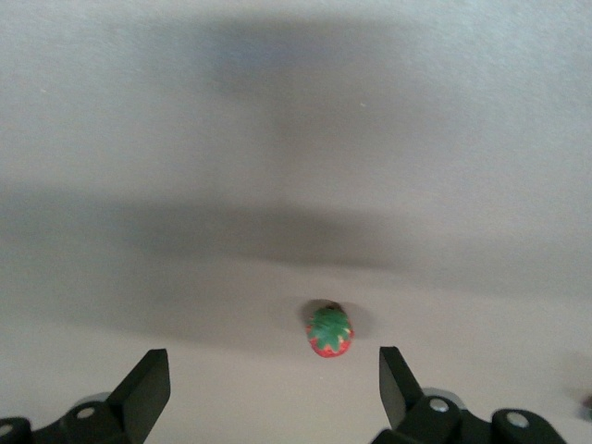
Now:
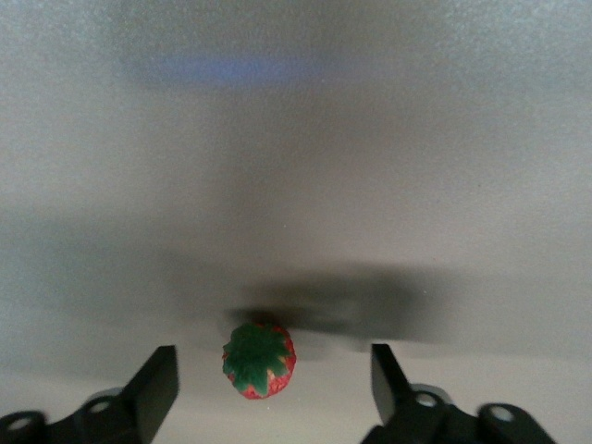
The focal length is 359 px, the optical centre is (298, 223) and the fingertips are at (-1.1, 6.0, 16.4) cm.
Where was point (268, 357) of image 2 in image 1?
[338, 328]
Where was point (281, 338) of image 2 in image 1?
[345, 317]
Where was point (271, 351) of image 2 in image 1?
[340, 325]
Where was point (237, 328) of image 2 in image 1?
[317, 309]
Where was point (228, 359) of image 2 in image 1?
[314, 327]
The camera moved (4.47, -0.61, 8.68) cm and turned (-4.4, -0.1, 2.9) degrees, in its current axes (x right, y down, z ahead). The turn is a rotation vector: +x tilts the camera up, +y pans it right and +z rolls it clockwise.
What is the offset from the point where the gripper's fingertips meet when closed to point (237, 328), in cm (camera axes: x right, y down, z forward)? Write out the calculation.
Match in image 1: (317, 309)
Lens distortion: small
Corrected for the turn = (317, 309) rotated by (4.4, 0.1, -2.9) degrees = (321, 279)
Disparity in x = 321 - 237 = 84 px
Pixels from centre = 321 - 298 = 23 px
Depth = (focal length * move right - pixels from centre * move ahead) / disparity = (359 * 4.47 - 23 * 8.68) / 84 = (1604.73 - 199.64) / 84 = 1405.09 / 84 = 16.7 cm
Right of the camera = (x - centre x) * depth / focal length = (237 - 298) * 16.7 / 359 = -2.8 cm
Down from the camera = (y - centre y) * depth / focal length = (328 - 223) * 16.7 / 359 = 4.9 cm
Offset = (right, down, depth) - fingertips = (-2.8, 4.9, 16.7) - (-1.1, 6.0, 16.4) = (-1.7, -1.1, 0.3) cm
Between the fingers? maybe
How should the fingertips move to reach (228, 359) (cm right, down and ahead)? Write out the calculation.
Match in image 1: (314, 327)
Lens distortion: small
Corrected for the turn = (314, 327) rotated by (4.4, 0.1, -2.9) degrees = (319, 297)
Disparity in x = 319 - 228 = 91 px
Pixels from centre = 319 - 298 = 21 px
Depth = (focal length * move right - pixels from centre * move ahead) / disparity = (359 * 4.47 - 21 * 8.68) / 91 = (1604.73 - 182.28) / 91 = 1422.45 / 91 = 15.6 cm
Right of the camera = (x - centre x) * depth / focal length = (228 - 298) * 15.6 / 359 = -3.0 cm
Down from the camera = (y - centre y) * depth / focal length = (359 - 223) * 15.6 / 359 = 5.9 cm
Offset = (right, down, depth) - fingertips = (-3.0, 5.9, 15.6) - (-1.1, 6.0, 16.4) = (-1.9, -0.1, -0.8) cm
Between the fingers? yes
